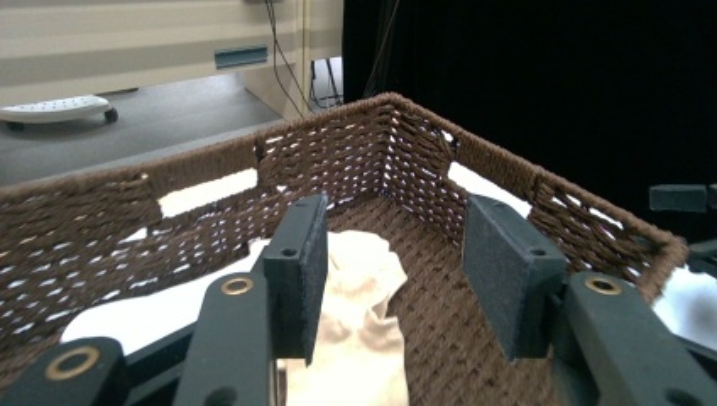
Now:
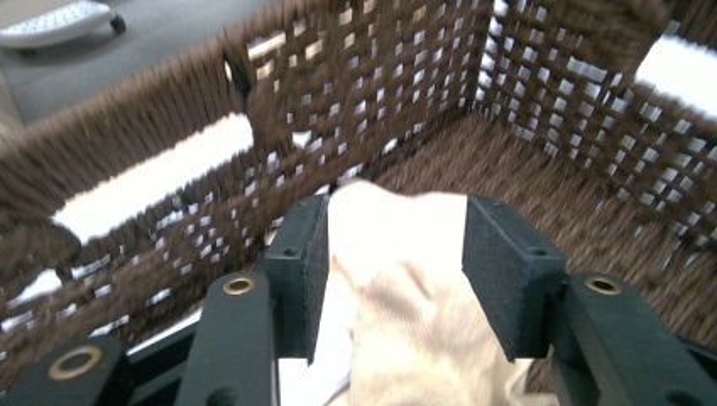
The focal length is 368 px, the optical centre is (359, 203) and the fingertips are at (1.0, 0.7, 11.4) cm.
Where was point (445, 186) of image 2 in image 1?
[360, 229]
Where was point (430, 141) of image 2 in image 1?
[353, 207]
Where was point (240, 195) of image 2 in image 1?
[244, 211]
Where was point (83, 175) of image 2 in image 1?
[182, 180]
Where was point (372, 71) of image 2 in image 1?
[322, 161]
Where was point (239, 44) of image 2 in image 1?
[263, 137]
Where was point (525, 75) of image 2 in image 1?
[404, 176]
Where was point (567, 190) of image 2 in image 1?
[426, 239]
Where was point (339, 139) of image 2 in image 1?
[300, 193]
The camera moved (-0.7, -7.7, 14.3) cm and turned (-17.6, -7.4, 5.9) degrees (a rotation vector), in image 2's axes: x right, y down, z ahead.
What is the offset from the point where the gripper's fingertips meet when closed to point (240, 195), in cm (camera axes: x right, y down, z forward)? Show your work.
Match in image 1: (244, 211)
Lens distortion: small
Without the rotation = (244, 211) rotated by (17.6, 7.4, -5.9) degrees = (287, 106)
Parallax in y = 106 − 195 = -89 px
Pixels from centre = 106 − 203 = -97 px
Depth = (focal length × move down − pixels from centre × move ahead) / parallax = (368 × (-7.7) − (-97) × 14.3) / (-89) = (-2833.6 − (-1387.1)) / (-89) = -1446.5 / (-89) = 16.3 cm
Right of the camera = (x − centre x) × depth / focal length = (240 − 359) × 16.3 / 368 = -5.3 cm
Down from the camera = (y − centre y) × depth / focal length = (195 − 203) × 16.3 / 368 = -0.4 cm
Offset = (right, down, depth) − fingertips = (-5.3, -0.4, 16.3) − (1.0, 0.7, 11.4) = (-6.3, -1.1, 4.9) cm
Is that point where the fingertips would close? no
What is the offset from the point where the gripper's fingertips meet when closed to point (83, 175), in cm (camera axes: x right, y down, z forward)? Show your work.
Match in image 1: (182, 180)
Lens distortion: small
Without the rotation = (182, 180) rotated by (17.6, 7.4, -5.9) degrees = (222, 82)
Parallax in x = 222 − 83 = 139 px
Pixels from centre = 222 − 359 = -137 px
Depth = (focal length × move right − pixels from centre × move ahead) / parallax = (368 × (-0.7) − (-137) × 14.3) / 139 = (-257.6 − (-1959.1)) / 139 = 1701.5 / 139 = 12.2 cm
Right of the camera = (x − centre x) × depth / focal length = (83 − 359) × 12.2 / 368 = -9.2 cm
Down from the camera = (y − centre y) × depth / focal length = (175 − 203) × 12.2 / 368 = -0.9 cm
Offset = (right, down, depth) − fingertips = (-9.2, -0.9, 12.2) − (1.0, 0.7, 11.4) = (-10.2, -1.6, 0.8) cm
Is that point where the fingertips would close? no
